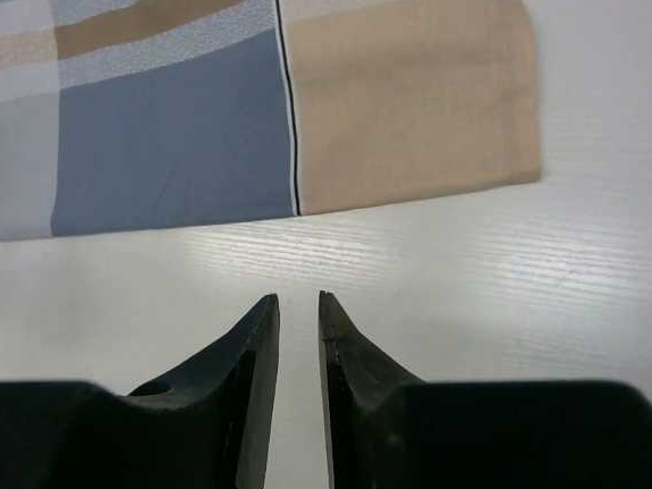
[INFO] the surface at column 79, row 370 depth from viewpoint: 33.5 cm
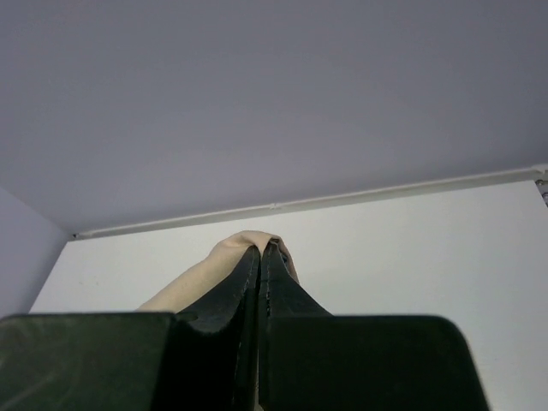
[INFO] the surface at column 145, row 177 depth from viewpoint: 72.1 cm
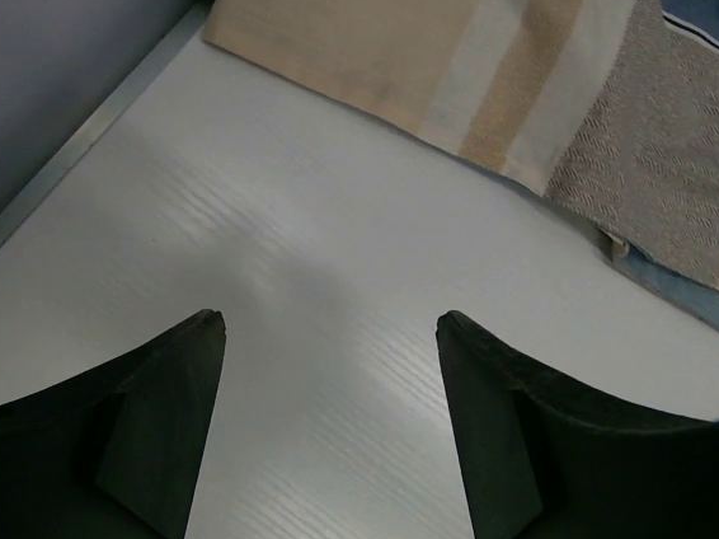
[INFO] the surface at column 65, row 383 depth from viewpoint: 9.0 cm
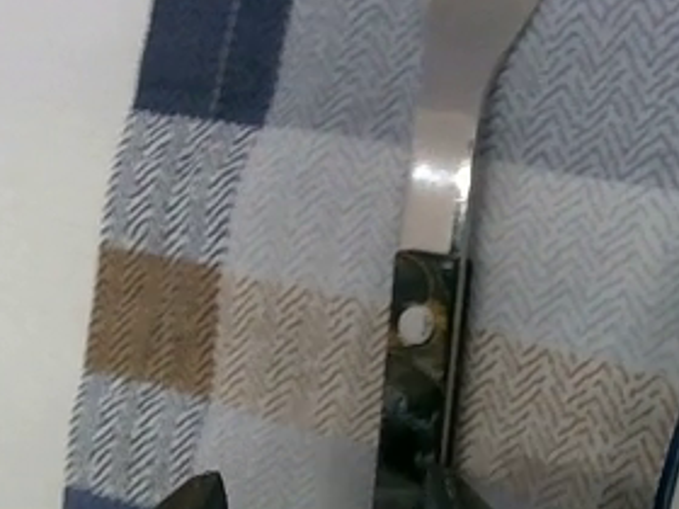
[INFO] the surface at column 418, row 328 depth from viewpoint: 16.1 cm
